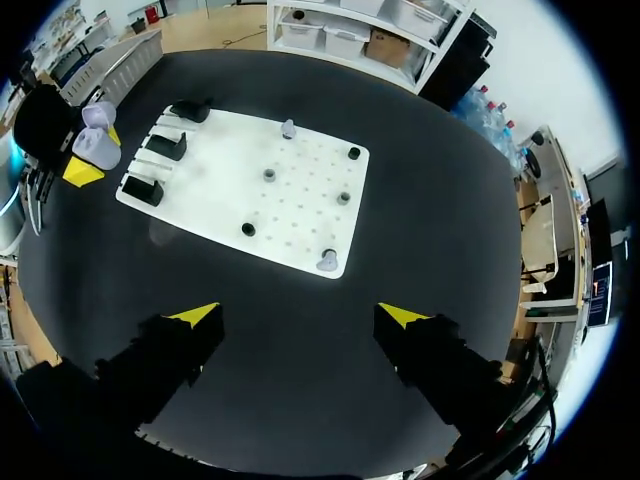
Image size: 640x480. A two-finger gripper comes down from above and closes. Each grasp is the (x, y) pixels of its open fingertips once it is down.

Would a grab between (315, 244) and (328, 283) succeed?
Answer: Yes

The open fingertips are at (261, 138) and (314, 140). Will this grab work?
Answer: Yes

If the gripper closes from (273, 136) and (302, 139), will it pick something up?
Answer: Yes

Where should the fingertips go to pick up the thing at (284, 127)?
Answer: [[271, 138], [304, 139]]

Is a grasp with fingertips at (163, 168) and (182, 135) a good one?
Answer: Yes

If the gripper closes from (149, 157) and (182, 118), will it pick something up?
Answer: No

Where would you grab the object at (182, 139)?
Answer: [[162, 166], [179, 137]]

